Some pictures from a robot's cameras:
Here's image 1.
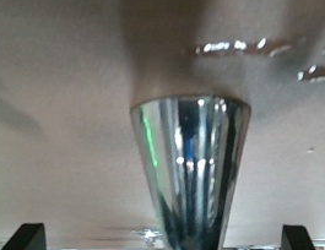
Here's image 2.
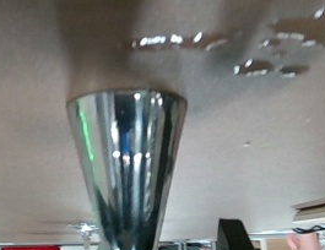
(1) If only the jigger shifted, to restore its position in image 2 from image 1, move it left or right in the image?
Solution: Left.
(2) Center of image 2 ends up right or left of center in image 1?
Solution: Right.
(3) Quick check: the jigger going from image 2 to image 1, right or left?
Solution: Right.
